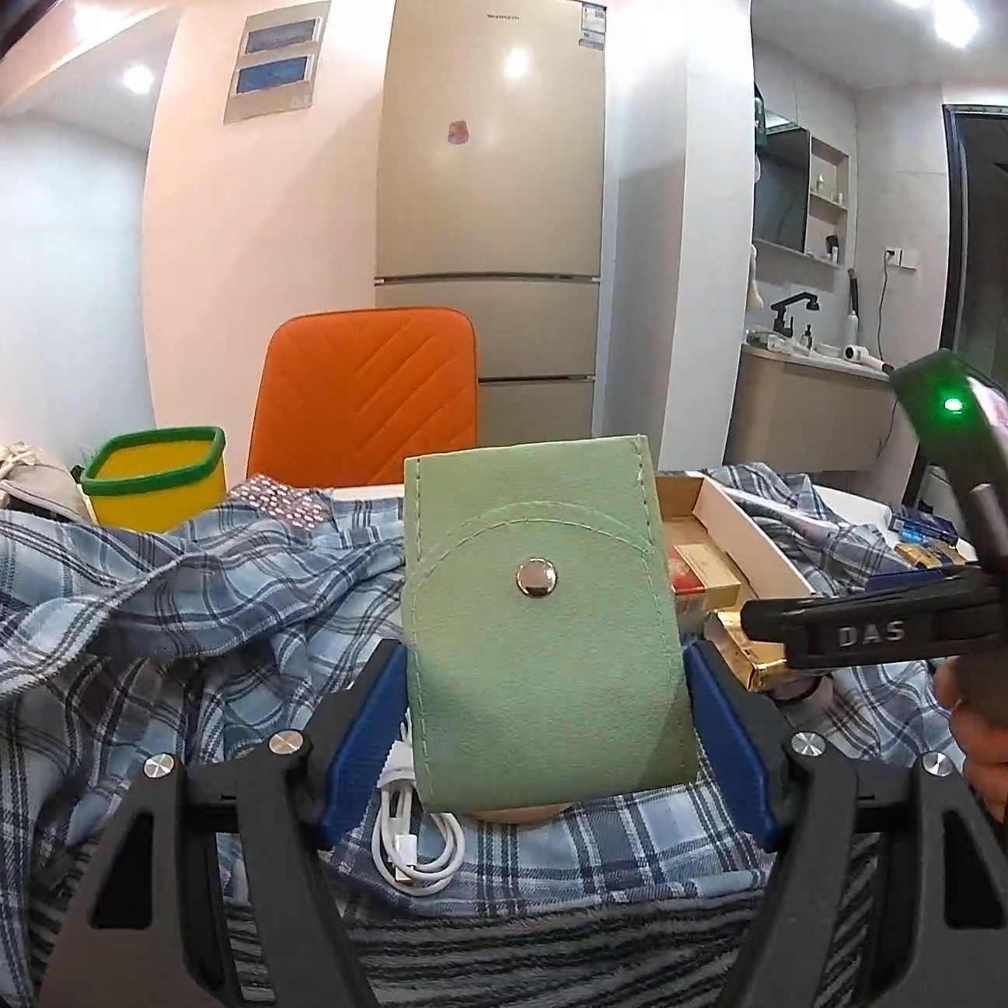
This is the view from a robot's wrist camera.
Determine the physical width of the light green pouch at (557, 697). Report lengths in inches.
About 2.6 inches.
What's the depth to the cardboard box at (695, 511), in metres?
About 0.437 metres.
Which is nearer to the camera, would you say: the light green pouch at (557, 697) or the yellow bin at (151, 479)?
The light green pouch.
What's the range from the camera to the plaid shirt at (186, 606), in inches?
About 7.5 inches.
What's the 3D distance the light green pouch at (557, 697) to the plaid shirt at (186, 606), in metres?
About 0.205 metres.
